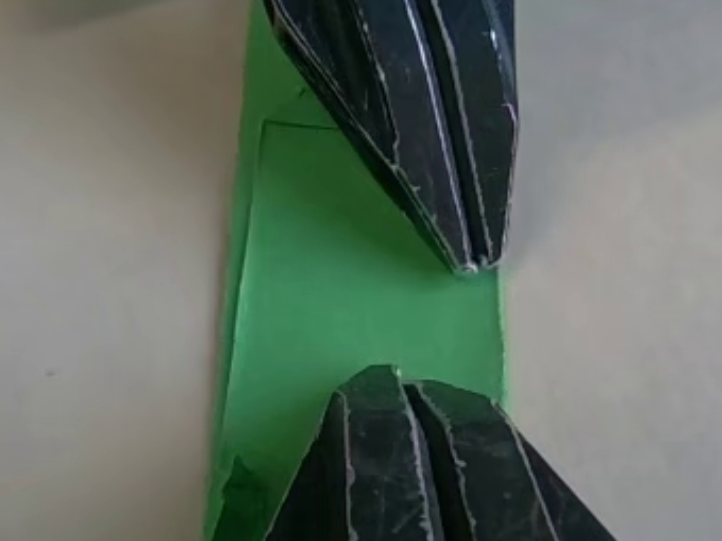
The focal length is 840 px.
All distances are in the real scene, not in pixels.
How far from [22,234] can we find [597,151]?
86 millimetres

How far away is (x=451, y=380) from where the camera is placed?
4.34 inches

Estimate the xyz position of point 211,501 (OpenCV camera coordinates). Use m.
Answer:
(-0.019, 0.029, 0.103)

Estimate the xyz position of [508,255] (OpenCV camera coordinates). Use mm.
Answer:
(21, -2, 118)

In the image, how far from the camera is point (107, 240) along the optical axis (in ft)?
0.395

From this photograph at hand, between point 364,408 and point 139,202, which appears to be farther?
point 139,202

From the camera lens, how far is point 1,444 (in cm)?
10.8

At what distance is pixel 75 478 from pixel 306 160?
0.055 m

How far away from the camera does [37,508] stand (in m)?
0.104

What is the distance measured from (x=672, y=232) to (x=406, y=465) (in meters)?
0.066

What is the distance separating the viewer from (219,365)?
11.1 centimetres

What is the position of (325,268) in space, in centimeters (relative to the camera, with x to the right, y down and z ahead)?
(-0.5, 0.0, 11.7)

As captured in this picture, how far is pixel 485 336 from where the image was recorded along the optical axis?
0.113 m

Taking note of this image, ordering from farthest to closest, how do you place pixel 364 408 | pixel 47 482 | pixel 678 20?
pixel 678 20 → pixel 47 482 → pixel 364 408

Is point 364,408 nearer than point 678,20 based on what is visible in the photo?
Yes

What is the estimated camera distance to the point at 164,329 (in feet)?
0.374

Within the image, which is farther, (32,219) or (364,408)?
(32,219)

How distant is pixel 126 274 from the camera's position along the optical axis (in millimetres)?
118

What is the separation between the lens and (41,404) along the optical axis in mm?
110

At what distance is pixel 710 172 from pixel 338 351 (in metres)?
0.061

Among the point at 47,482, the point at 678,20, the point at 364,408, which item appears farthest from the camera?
the point at 678,20

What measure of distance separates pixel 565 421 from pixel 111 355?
0.061 metres
